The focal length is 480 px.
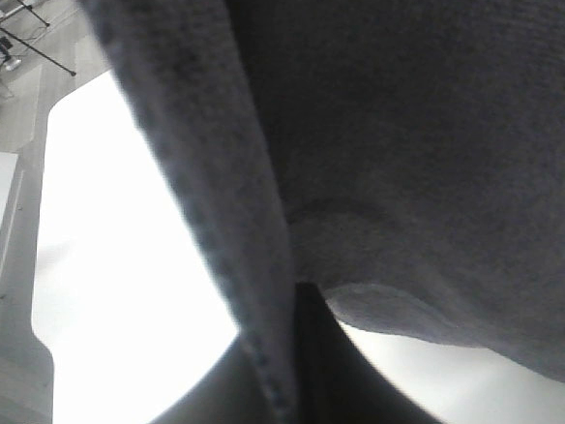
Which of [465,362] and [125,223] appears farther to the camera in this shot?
[125,223]

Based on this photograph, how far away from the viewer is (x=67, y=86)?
241.8 centimetres

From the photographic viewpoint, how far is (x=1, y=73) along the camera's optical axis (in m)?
2.92

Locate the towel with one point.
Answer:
(412, 124)

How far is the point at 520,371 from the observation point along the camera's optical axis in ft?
0.66

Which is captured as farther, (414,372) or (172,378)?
(172,378)

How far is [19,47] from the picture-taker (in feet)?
9.89

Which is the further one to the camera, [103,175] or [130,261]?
[103,175]

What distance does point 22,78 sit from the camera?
272.5 cm

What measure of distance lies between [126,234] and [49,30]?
3.14 metres

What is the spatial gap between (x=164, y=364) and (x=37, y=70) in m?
2.88

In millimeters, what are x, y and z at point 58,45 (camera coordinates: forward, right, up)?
(2797, -1291, 964)

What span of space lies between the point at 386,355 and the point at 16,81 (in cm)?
305.4

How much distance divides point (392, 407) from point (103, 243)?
0.36 m

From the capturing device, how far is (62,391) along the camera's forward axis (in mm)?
323

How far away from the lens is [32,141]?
7.349 feet

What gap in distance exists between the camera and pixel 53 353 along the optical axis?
34.6cm

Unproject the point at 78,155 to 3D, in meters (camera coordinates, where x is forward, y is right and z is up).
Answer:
(0.494, -0.206, 0.058)
